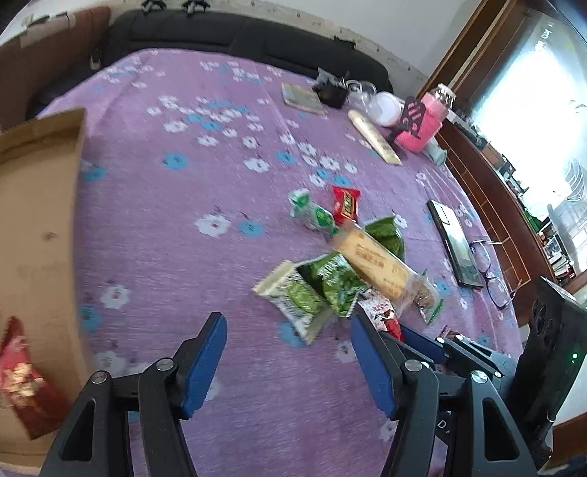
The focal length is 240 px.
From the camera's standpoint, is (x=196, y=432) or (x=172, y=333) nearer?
(x=196, y=432)

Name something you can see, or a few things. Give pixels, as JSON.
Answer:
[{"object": "cardboard tray", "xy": [25, 234]}]

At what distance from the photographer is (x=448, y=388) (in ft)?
0.198

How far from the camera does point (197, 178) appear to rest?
209mm

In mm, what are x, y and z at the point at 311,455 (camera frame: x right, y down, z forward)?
(13, 141, 109)

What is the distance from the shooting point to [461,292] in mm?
270

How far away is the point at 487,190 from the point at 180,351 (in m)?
1.207

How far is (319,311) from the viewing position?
15.9 cm

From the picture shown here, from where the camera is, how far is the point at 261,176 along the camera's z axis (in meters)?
0.242

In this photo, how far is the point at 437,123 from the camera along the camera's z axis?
42.1 centimetres

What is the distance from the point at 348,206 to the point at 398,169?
0.222 metres

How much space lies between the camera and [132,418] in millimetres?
85

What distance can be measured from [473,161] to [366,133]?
2.953 feet

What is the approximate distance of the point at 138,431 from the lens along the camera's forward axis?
8.2 centimetres

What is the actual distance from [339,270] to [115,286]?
0.523ft

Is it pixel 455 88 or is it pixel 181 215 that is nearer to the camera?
pixel 181 215

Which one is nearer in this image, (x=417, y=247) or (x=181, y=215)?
(x=181, y=215)

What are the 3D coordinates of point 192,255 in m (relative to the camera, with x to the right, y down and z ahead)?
(-0.074, 0.012, 0.166)
